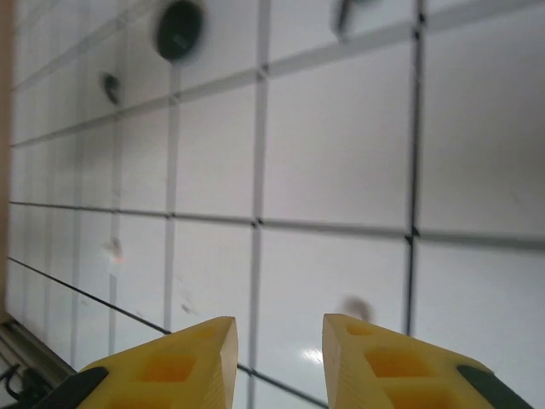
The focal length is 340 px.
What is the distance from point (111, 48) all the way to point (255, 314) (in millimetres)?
326

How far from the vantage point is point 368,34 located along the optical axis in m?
0.176

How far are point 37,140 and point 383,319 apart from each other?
22.39 inches

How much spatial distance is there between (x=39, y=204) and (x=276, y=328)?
0.470 metres

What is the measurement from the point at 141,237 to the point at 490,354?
280mm

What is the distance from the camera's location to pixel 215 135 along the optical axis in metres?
0.252

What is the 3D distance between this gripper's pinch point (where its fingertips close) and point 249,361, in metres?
0.151

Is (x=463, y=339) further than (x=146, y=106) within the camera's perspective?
No

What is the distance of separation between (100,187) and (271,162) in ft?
0.809

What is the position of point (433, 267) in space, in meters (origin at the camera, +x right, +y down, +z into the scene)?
(0.074, 0.028, 0.154)

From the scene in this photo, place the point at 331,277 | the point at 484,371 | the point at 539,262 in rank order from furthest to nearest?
the point at 331,277 → the point at 539,262 → the point at 484,371

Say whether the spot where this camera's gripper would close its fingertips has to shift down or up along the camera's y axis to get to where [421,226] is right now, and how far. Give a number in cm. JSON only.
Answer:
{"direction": "up", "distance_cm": 2.6}

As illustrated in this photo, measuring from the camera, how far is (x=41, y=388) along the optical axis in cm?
46.8

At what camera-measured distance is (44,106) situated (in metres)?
0.498

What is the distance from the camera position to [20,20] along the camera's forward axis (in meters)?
0.587

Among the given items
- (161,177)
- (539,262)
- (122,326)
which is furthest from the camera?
(122,326)

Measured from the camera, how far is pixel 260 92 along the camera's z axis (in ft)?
0.737

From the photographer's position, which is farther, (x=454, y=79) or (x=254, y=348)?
(x=254, y=348)

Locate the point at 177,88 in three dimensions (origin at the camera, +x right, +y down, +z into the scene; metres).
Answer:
(-0.080, -0.102, 0.284)

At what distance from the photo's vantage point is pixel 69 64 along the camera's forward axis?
441 millimetres

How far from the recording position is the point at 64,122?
0.448 meters

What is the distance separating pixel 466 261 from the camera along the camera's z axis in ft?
0.479

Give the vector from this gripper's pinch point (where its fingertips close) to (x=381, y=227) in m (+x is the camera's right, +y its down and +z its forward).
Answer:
(0.053, -0.025, 0.078)

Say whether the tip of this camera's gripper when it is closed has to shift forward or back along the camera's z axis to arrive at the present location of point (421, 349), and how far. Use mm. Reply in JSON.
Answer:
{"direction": "back", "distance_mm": 25}

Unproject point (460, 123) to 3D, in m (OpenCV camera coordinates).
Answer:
(0.084, -0.037, 0.148)

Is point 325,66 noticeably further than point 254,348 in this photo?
No

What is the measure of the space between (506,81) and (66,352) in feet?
1.715
